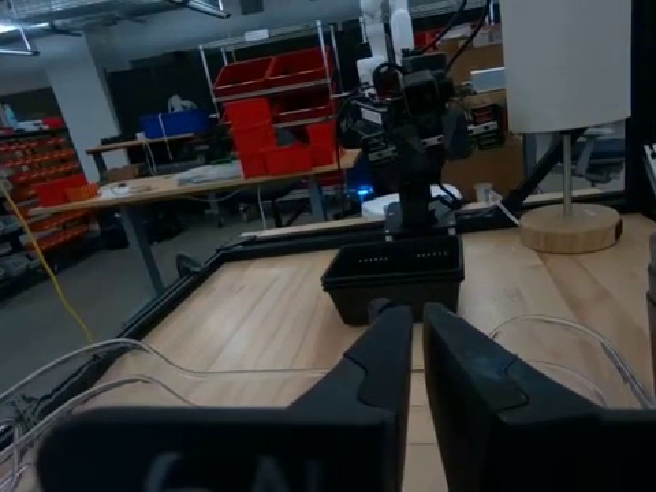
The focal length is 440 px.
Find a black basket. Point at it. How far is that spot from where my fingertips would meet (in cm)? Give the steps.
Where the fingertips would meet: pixel (424, 327), depth ~ 11.0 cm
Black basket: pixel (409, 272), depth ~ 47.3 cm
Forward = object depth - fingertip depth = 47.3 - 11.0 = 36.3 cm
Right of the fingertips ~ 1.8 cm
Down from the fingertips ~ 0.5 cm
Straight-line distance = sqrt(forward**2 + right**2 + down**2) = sqrt(36.3**2 + 1.8**2 + 0.5**2) = 36.3 cm
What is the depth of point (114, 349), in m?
0.52
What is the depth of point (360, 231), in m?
0.80
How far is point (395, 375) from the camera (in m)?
0.07
